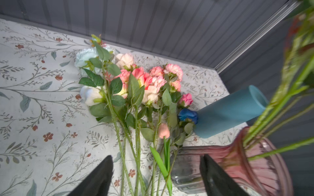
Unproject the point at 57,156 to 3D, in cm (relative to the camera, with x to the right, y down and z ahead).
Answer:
(-20.6, 11.2, 22.5)

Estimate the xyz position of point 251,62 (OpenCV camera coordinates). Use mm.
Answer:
(557, -195, 649)

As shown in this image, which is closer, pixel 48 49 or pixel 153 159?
pixel 153 159

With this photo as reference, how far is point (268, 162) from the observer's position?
18.3 cm

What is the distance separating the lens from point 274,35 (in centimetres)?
56.5

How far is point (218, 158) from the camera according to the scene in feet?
0.664

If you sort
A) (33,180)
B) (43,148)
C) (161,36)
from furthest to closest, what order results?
(161,36), (43,148), (33,180)

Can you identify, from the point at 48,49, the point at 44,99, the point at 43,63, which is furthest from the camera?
the point at 48,49

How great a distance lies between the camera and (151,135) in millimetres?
318

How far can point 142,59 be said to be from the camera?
49.1 centimetres

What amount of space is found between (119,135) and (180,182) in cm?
18.5

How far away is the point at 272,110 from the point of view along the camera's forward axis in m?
0.152

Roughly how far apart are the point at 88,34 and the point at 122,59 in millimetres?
210

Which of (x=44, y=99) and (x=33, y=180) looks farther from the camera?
(x=44, y=99)

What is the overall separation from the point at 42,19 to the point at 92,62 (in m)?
0.282

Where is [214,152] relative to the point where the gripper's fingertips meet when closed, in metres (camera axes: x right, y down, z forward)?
(0.114, 0.051, 0.123)

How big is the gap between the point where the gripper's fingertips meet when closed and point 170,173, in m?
0.212

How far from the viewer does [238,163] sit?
0.509ft

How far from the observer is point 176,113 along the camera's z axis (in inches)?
16.03

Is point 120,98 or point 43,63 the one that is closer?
point 120,98

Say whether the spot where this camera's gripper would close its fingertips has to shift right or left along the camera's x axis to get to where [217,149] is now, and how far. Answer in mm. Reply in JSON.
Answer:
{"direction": "right", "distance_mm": 121}

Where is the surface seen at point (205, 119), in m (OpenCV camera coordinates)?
(0.158, 0.067, 0.358)

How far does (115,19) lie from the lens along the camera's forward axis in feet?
1.371

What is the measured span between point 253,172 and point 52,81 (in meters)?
0.444

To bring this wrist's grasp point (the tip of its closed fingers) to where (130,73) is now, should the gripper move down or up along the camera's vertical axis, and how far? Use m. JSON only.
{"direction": "up", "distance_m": 0.113}

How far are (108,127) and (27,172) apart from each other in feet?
0.498

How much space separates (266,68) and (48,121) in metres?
0.920
